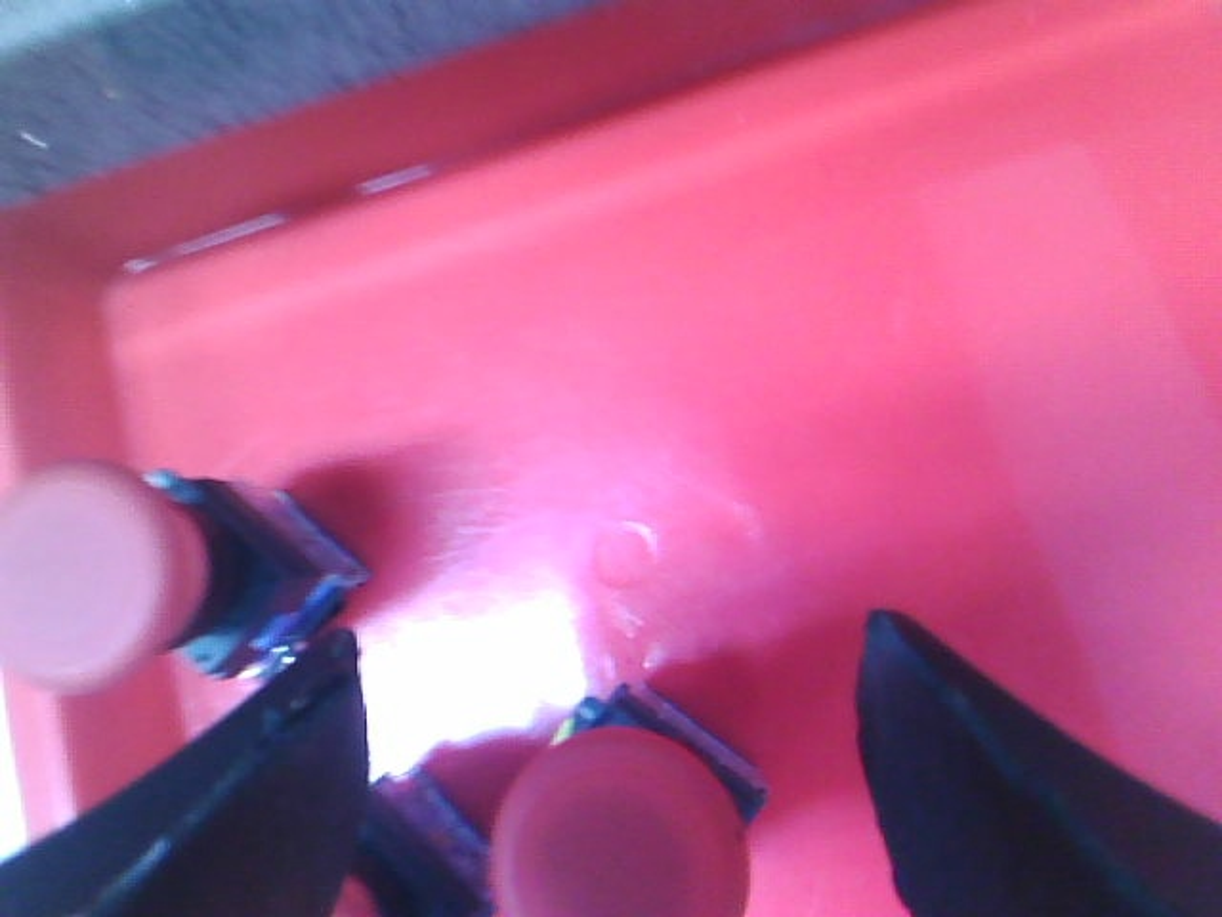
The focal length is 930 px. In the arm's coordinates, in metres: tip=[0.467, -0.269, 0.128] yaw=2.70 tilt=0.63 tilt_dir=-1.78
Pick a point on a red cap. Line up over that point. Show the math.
Red cap: pixel (104, 562)
Spot straight below the gripper: (694, 685)
Gap right in the image ~ -0.089 m
Gap up in the image ~ 0.023 m
Image right, in the arm's axes = (cos(yaw), sin(yaw)) = (cos(2.70), sin(2.70)) = (-0.904, 0.427)
Image up, in the arm's axes = (-sin(yaw), cos(yaw)) = (-0.427, -0.904)
Move = gap right * image right + gap up * image up = -0.089 * (-0.904, 0.427) + 0.023 * (-0.427, -0.904) = (0.071, -0.059) m
New position = tip + move = (0.467, -0.269) + (0.071, -0.059) = (0.538, -0.328) m
Distance to move = sqrt(0.071**2 + (-0.059)**2) = 0.092 m
Lined up before the move (within 0.02 m)? 0.092 >= 0.02, so no
